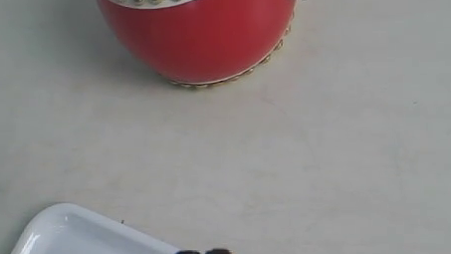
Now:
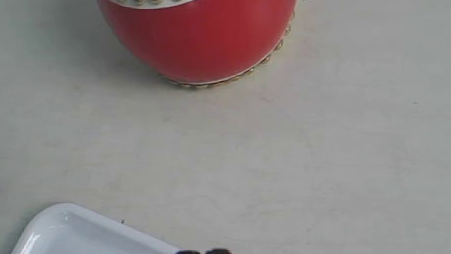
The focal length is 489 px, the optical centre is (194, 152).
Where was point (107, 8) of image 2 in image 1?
[106, 8]
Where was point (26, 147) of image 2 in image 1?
[26, 148]
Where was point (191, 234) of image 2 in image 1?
[191, 234]
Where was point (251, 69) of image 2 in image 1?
[251, 69]
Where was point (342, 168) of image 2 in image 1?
[342, 168]
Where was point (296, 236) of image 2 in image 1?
[295, 236]
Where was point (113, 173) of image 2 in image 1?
[113, 174]
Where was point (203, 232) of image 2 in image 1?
[203, 232]
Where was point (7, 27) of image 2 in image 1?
[7, 27]
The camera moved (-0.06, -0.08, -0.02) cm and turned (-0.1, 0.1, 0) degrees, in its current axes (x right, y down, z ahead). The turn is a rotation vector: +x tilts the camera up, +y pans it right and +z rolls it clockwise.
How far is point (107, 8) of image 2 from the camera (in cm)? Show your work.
Same point in image 1: (106, 8)
Lens distortion: small
Corrected for the turn = (106, 8) rotated by (0.1, -0.1, 0) degrees = (105, 7)
Disparity in x = 105 - 107 = -2 px, too small to triangulate
Depth by eye ≈ 32.0 cm
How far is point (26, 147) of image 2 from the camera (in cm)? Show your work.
Same point in image 1: (26, 148)
Lens distortion: small
Corrected for the turn = (26, 148) rotated by (0.1, -0.1, 0) degrees = (25, 147)
Disparity in x = 25 - 26 = -1 px, too small to triangulate
Depth by eye ≈ 39.6 cm
